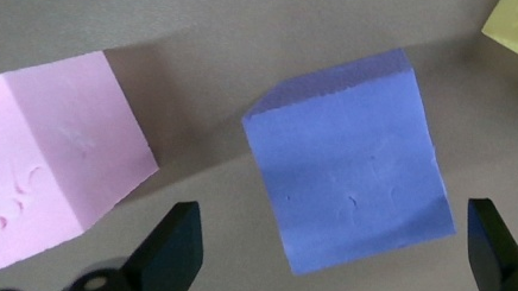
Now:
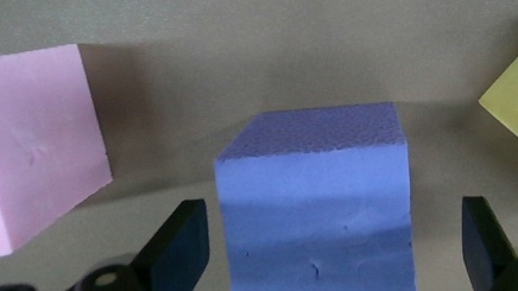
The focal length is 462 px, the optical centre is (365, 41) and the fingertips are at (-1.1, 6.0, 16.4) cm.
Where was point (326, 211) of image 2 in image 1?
[352, 145]
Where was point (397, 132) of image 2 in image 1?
[404, 65]
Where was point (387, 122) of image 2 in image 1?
[396, 61]
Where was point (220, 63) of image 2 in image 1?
[234, 42]
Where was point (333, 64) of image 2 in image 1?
[338, 23]
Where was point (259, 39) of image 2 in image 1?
[265, 13]
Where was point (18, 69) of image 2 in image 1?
[54, 76]
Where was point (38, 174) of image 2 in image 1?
[92, 165]
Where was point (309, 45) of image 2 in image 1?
[313, 9]
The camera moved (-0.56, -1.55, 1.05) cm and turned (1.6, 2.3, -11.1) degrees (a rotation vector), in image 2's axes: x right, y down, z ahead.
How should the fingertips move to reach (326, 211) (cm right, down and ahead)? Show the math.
In image 1: (352, 145)
Lens distortion: small
With the camera's turn undone = (352, 145) rotated by (-1.6, -2.3, 11.1) degrees = (312, 153)
Disparity in y = 153 − 211 = -58 px
Pixels from centre = 153 − 41 = 112 px
Depth = (focal length × move down − pixels from centre × move ahead) / disparity = (462 × (-1.55) − 112 × 1.05) / (-58) = (-716.1 − 117.6) / (-58) = -833.7 / (-58) = 14.4 cm
Right of the camera = (x − centre x) × depth / focal length = (326 − 365) × 14.4 / 462 = -1.2 cm
Down from the camera = (y − centre y) × depth / focal length = (211 − 41) × 14.4 / 462 = 5.3 cm
From the fingertips = (right, down, depth) − fingertips = (-1.2, 5.3, 14.4) − (-1.1, 6.0, 16.4) = (-0.1, -0.7, -2.0) cm
Would the fingertips close on that exact spot? yes
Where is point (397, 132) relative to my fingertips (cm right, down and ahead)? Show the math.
In image 1: (404, 65)
Lens distortion: small
With the camera's turn undone = (404, 65) rotated by (-1.6, -2.3, 11.1) degrees = (379, 83)
Disparity in y = 83 − 132 = -49 px
Pixels from centre = 83 − 41 = 42 px
Depth = (focal length × move down − pixels from centre × move ahead) / disparity = (462 × (-1.55) − 42 × 1.05) / (-49) = (-716.1 − 44.1) / (-49) = -760.2 / (-49) = 15.5 cm
Right of the camera = (x − centre x) × depth / focal length = (397 − 365) × 15.5 / 462 = 1.1 cm
Down from the camera = (y − centre y) × depth / focal length = (132 − 41) × 15.5 / 462 = 3.1 cm
From the fingertips = (right, down, depth) − fingertips = (1.1, 3.1, 15.5) − (-1.1, 6.0, 16.4) = (2.2, -2.9, -0.9) cm
Would the fingertips close on that exact spot? no
